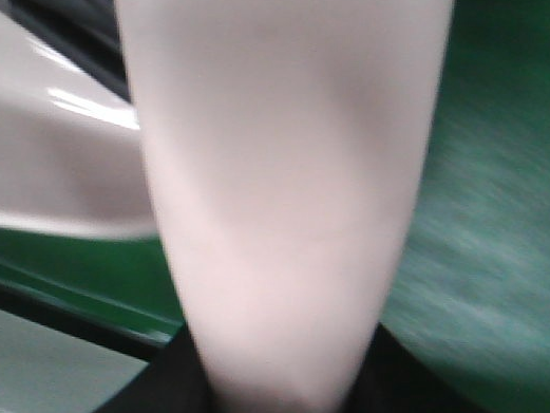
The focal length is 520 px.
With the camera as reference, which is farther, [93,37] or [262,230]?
[93,37]

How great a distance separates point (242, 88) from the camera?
68 millimetres

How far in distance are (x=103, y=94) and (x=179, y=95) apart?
0.277 ft

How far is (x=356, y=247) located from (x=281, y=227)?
0.012m

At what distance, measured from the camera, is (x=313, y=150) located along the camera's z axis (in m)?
0.071

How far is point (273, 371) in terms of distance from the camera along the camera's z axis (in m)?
0.082

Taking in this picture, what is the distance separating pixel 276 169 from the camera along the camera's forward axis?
0.071 metres

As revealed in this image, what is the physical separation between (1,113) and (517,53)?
0.431ft

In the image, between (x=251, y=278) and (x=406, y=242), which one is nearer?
(x=251, y=278)

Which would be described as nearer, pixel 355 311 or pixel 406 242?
pixel 355 311

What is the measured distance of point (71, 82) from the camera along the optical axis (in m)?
0.140

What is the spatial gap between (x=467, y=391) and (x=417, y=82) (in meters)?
0.124

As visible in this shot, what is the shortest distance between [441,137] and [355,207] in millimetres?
60

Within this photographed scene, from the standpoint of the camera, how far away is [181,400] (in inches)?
2.87

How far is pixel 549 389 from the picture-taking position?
0.179 m

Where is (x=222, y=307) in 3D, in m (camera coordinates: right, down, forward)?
(-0.008, 0.016, 0.082)

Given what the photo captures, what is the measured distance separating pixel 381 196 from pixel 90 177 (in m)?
0.097

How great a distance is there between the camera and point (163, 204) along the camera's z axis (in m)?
0.081

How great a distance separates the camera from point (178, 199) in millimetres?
77

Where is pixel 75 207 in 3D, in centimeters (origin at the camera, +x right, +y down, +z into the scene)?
(-5.5, 0.0, 14.4)

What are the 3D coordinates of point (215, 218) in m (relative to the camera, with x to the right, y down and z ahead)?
(-0.009, 0.002, 0.076)
